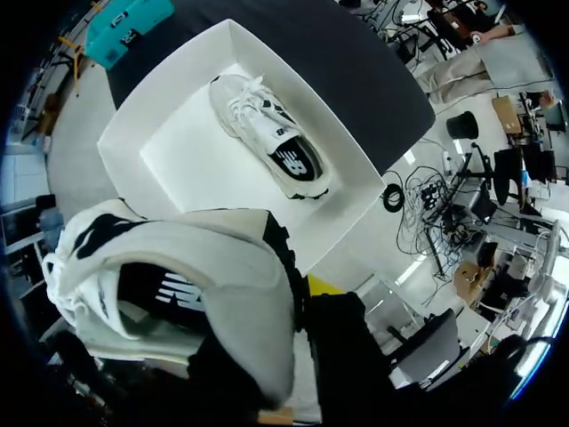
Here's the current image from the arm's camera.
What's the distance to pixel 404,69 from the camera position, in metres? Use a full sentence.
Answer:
The distance from the camera to pixel 404,69 is 0.344 metres.
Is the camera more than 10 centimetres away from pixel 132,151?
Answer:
yep
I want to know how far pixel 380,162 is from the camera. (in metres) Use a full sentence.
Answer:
Looking through the camera, pixel 380,162 is about 0.375 metres away.
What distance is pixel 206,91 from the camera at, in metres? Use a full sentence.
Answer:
The depth of pixel 206,91 is 0.312 metres.
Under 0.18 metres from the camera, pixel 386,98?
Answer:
nope
